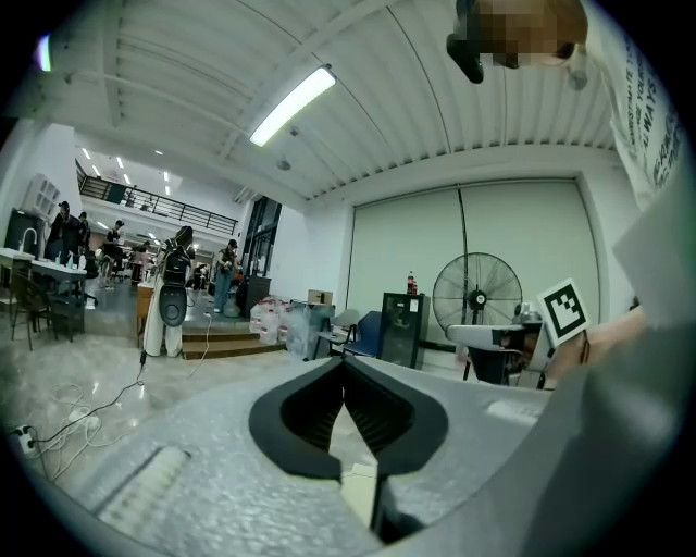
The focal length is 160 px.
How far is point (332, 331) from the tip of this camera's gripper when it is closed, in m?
2.478

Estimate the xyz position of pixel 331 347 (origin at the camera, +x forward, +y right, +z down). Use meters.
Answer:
(2.431, -0.190, 1.115)

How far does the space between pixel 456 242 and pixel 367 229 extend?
1.401 meters

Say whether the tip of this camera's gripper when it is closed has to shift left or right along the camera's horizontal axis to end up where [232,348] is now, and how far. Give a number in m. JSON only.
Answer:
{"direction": "left", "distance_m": 1.462}

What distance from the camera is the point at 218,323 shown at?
2189 mm

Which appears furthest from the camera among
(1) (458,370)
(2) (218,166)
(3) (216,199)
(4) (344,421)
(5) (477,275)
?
(3) (216,199)

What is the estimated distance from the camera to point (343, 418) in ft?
3.516

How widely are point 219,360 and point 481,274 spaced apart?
288.1 cm

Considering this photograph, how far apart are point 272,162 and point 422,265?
9.033 feet

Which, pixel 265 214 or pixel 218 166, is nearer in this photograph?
pixel 218 166

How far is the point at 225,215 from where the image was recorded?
4.896 meters

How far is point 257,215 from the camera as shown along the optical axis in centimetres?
500.1

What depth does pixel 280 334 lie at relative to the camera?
2536 mm

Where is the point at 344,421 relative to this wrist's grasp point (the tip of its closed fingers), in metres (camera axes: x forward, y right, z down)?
(0.921, -0.001, 1.080)

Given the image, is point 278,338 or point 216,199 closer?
point 278,338

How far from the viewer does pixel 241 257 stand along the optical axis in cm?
516.2

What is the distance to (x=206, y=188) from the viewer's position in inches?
167.14

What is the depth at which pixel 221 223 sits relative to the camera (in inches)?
189.26

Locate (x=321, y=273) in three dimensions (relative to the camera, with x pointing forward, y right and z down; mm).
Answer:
(2888, -390, -44)

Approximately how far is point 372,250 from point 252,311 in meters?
2.153

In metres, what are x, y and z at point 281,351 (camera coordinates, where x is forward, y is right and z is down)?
(2.270, -0.940, 1.150)

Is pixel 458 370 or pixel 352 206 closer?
pixel 458 370

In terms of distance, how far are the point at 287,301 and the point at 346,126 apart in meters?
2.856

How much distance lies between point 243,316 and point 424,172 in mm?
3931

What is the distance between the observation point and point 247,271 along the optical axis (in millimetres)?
5029

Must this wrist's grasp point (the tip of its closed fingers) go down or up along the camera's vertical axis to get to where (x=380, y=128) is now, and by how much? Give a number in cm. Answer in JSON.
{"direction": "up", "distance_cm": 178.1}

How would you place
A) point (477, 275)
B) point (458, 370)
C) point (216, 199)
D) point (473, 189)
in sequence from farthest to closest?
point (216, 199), point (473, 189), point (458, 370), point (477, 275)
